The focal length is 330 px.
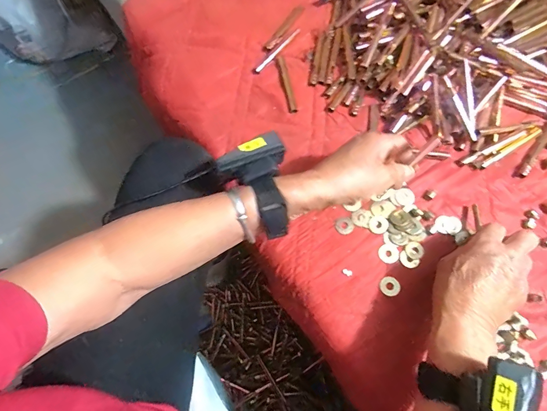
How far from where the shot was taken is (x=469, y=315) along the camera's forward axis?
0.986 feet

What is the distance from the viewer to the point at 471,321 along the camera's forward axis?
297 millimetres

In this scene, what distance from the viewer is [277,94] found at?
0.446m

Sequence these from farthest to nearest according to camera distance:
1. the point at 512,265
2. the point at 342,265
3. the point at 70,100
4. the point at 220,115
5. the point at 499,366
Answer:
the point at 70,100, the point at 220,115, the point at 342,265, the point at 512,265, the point at 499,366

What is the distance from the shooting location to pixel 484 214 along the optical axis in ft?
1.313

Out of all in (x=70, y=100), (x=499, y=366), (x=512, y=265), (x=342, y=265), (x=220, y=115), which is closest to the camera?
(x=499, y=366)

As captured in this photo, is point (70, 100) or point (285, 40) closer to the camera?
point (285, 40)

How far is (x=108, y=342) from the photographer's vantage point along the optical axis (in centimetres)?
38.6

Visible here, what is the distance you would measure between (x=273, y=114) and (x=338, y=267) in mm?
214

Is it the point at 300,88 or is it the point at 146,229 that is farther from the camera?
the point at 300,88

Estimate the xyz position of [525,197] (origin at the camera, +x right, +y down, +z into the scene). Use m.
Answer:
(0.310, -0.009, 0.409)

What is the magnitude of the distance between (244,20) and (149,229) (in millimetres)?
358

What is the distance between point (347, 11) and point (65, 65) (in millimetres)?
886

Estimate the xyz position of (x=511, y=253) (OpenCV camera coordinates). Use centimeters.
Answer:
(22.9, 4.6, 32.0)

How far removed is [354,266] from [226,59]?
32.8 cm

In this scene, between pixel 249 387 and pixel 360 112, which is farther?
pixel 249 387

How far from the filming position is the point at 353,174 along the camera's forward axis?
31.5 centimetres

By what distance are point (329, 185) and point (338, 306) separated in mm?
149

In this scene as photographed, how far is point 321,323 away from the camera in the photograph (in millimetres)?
378

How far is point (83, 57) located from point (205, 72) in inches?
29.18

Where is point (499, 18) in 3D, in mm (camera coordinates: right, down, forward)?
(291, -240, 429)

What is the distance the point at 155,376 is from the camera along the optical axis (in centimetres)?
41.8

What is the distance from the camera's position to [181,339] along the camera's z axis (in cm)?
42.8
